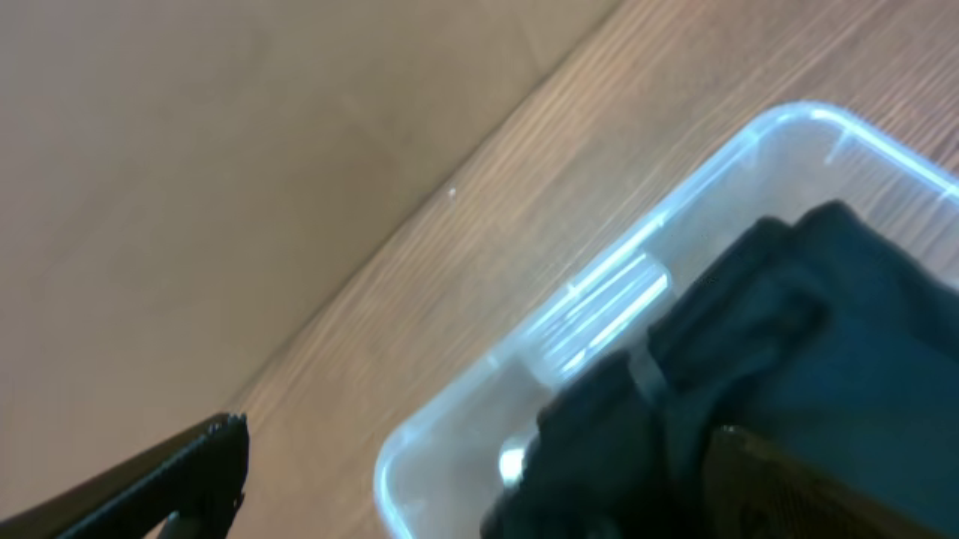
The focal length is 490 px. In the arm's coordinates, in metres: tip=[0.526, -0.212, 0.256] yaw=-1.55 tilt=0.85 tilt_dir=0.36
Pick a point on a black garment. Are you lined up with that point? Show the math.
Black garment: at (803, 345)
Spot straight below the gripper: (589, 441)
Error right in the image ≈ 0.093 m
Error up in the image ≈ 0.039 m
Image right, in the arm's axes = (cos(yaw), sin(yaw)) = (cos(-1.55), sin(-1.55)) = (0.021, -1.000)
Image up, in the arm's axes = (-sin(yaw), cos(yaw)) = (1.000, 0.021)
Move = error right × image right + error up × image up = 0.093 × (0.021, -1.000) + 0.039 × (1.000, 0.021) = (0.041, -0.092) m
New position = tip + move = (0.526, -0.212) + (0.041, -0.092) = (0.567, -0.304) m
Distance to move = √(0.041² + (-0.092)²) = 0.101 m
Lined up (within 0.02 m)? 0.101 ≥ 0.02, so no
